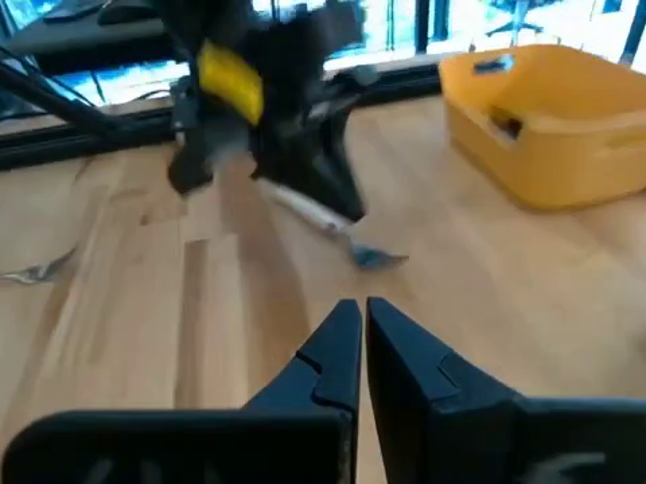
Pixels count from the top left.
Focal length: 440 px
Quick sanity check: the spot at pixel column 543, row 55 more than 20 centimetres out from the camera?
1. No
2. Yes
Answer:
2
